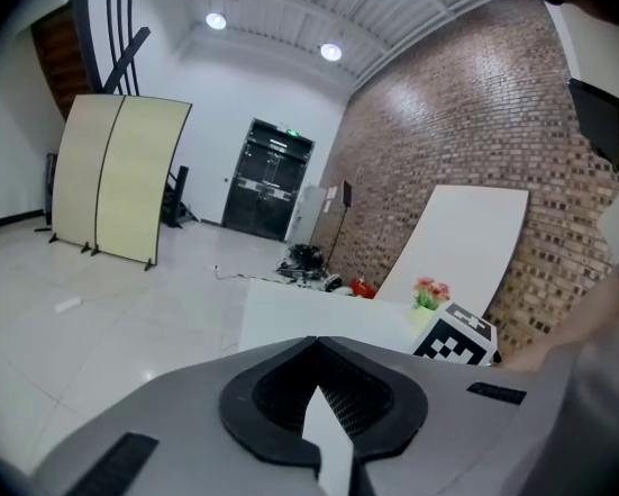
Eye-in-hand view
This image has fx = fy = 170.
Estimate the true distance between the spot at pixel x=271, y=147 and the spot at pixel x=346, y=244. My estimate is 370.6 cm.
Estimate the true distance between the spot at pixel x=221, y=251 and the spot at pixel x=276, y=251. My estimate is 143.3 cm.
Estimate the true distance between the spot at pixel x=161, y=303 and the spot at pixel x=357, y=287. My estimate is 207.8 cm.
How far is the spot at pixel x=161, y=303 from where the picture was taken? It's about 115.9 cm away.
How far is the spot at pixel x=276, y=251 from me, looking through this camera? Close to 404.8 cm.
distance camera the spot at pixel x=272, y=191 It's 487.2 cm away.
